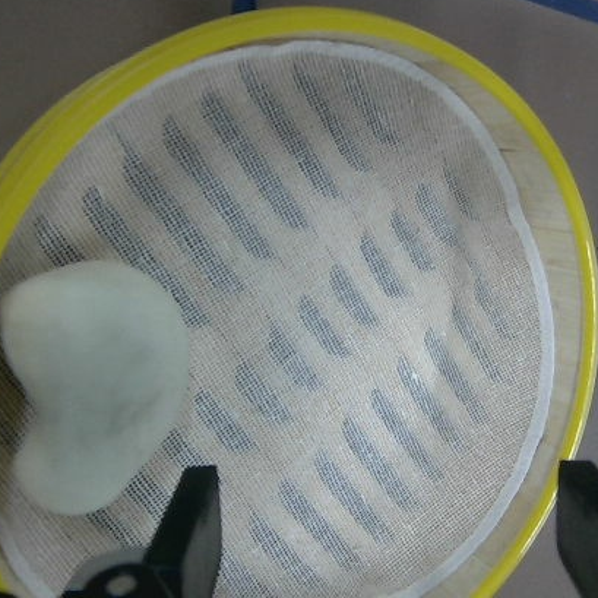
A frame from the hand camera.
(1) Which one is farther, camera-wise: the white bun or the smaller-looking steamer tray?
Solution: smaller-looking steamer tray
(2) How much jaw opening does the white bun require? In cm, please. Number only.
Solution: 4.7
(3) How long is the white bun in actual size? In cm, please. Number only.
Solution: 7.5
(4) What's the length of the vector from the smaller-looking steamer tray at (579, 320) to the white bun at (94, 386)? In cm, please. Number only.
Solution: 17.9
